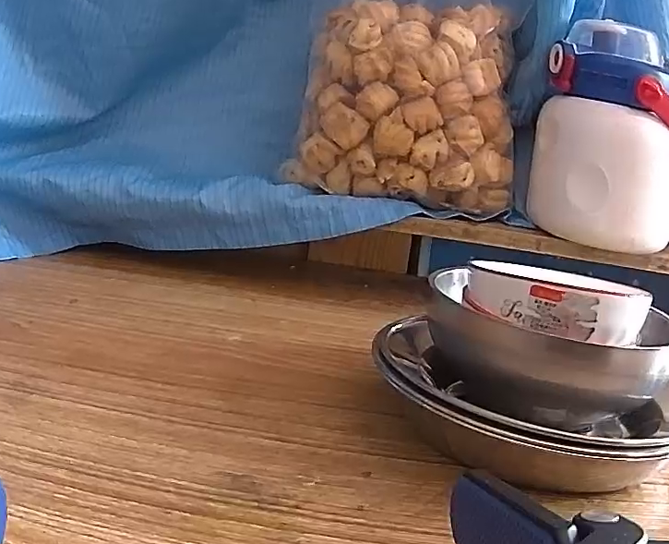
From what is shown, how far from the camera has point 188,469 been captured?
23.8cm

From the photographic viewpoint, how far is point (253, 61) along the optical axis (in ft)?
1.83

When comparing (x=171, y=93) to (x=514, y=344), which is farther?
(x=171, y=93)

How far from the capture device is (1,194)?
0.49m

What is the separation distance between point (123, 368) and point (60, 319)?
3.11 inches

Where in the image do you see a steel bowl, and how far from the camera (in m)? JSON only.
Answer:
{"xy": [563, 362], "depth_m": 0.260}

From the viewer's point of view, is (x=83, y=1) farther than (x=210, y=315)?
Yes

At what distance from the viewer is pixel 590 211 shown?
1.446 feet

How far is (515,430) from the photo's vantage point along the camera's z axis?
0.24 meters

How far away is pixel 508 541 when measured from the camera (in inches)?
4.41

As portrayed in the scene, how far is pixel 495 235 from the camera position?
473mm

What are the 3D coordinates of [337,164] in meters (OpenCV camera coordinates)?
(0.003, -0.076, 0.489)

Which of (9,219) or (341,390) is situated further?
(9,219)

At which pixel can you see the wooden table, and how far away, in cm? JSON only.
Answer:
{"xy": [37, 394], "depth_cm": 27.5}

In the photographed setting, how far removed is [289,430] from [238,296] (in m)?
0.20

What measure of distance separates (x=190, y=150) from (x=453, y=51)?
22.2cm

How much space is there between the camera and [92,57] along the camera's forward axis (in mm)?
498

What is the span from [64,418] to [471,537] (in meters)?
0.19

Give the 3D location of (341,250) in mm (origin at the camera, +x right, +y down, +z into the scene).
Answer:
(6, -18, 590)

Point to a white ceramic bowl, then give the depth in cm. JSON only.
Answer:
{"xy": [554, 302], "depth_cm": 26.9}
